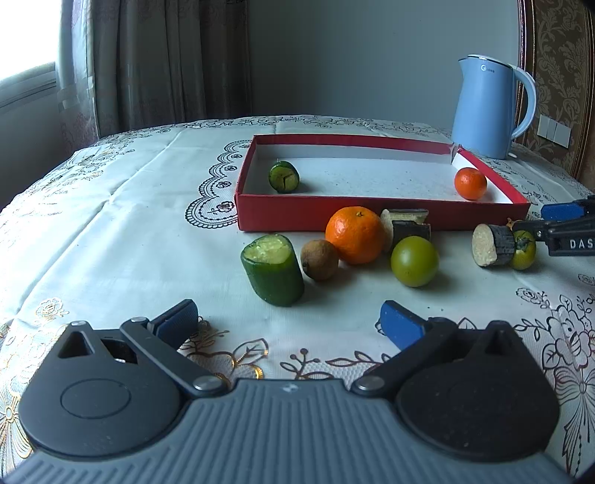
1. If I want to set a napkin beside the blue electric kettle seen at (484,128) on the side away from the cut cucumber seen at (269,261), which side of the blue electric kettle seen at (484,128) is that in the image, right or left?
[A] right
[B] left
A
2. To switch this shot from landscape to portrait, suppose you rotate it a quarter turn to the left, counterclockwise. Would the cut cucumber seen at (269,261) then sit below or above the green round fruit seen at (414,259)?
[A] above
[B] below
B
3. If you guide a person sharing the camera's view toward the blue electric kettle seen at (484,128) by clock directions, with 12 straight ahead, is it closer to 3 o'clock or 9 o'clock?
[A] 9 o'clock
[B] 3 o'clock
B
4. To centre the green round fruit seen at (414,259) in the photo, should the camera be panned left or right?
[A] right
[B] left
A
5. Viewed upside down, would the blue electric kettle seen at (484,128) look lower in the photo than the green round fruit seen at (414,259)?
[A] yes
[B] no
A
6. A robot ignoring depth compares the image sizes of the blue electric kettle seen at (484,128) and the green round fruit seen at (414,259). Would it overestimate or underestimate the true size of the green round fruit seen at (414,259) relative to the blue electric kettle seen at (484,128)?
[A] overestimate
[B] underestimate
A
